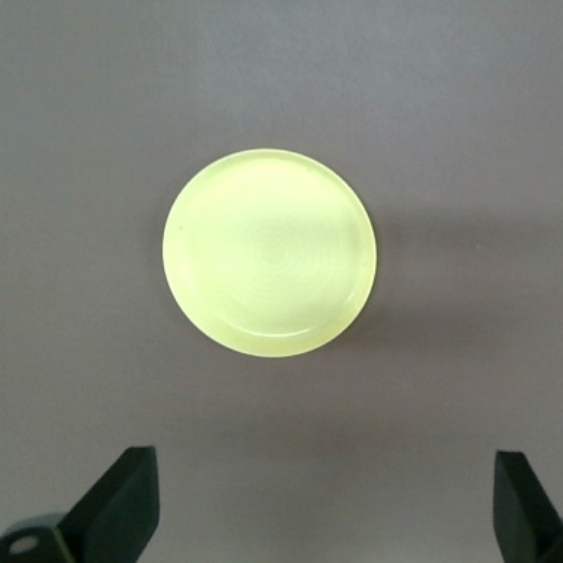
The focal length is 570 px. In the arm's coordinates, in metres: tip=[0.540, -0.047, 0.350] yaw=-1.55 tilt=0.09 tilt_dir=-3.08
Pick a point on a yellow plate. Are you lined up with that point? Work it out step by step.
Yellow plate: pixel (269, 253)
Spot straight below the gripper: (351, 242)
Error right in the image: about -0.073 m
Error up in the image: about -0.008 m
Image right, in the arm's axes = (cos(yaw), sin(yaw)) = (cos(-1.55), sin(-1.55)) = (0.021, -1.000)
Image up, in the arm's axes = (-sin(yaw), cos(yaw)) = (1.000, 0.021)
Move = error right * image right + error up * image up = -0.073 * (0.021, -1.000) + (-0.008) * (1.000, 0.021) = (-0.010, 0.073) m
Goal = tip + move = (0.540, -0.047) + (-0.010, 0.073) = (0.530, 0.026) m
Distance to move = sqrt((-0.010)^2 + 0.073^2) = 0.074 m
Lined up (within 0.02 m)? 0.074 >= 0.02, so no
